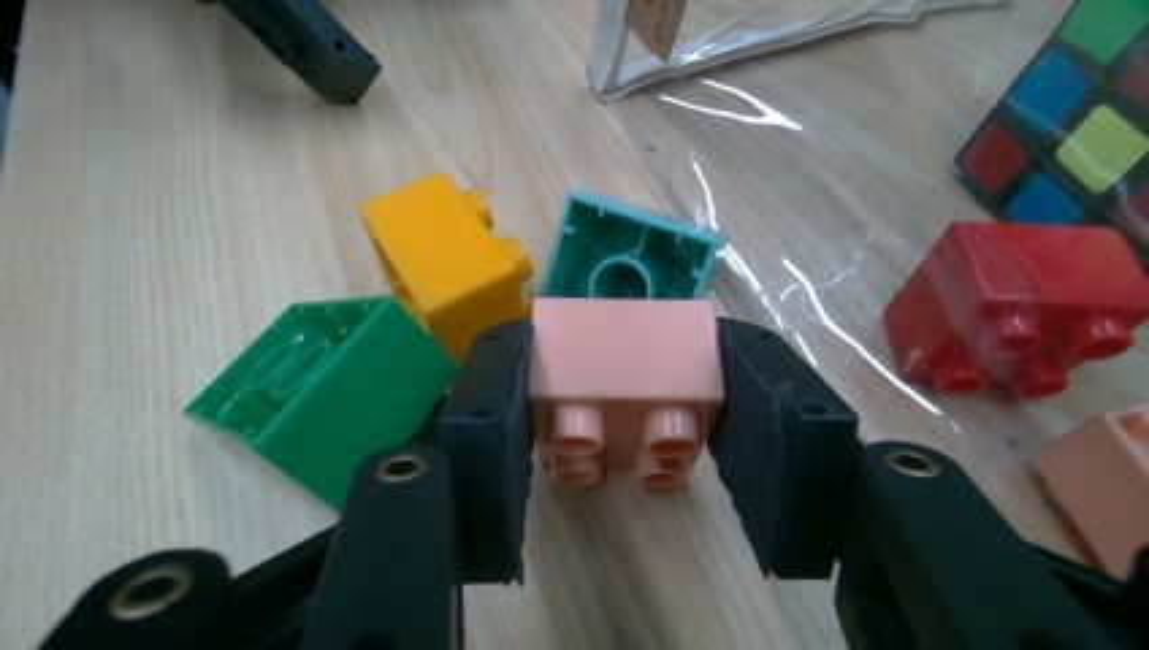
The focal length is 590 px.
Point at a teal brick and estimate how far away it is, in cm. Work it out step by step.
Position in the image: (630, 255)
Edges: (553, 240), (707, 284)
Size in the image = sqrt((707 - 553)^2 + (284 - 240)^2) = 160 px
True size ≈ 3.2 cm
Distance = focal length * true size / size in the image = 590 * 3.2 / 160 = 11.8 cm
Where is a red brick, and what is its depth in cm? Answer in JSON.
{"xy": [1017, 296], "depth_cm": 10.4}
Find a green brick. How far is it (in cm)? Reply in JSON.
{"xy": [326, 388], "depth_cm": 9.1}
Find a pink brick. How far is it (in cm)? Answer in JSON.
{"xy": [621, 350], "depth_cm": 8.5}
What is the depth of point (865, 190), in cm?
16.0
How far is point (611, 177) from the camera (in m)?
0.164
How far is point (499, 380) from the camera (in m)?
0.074
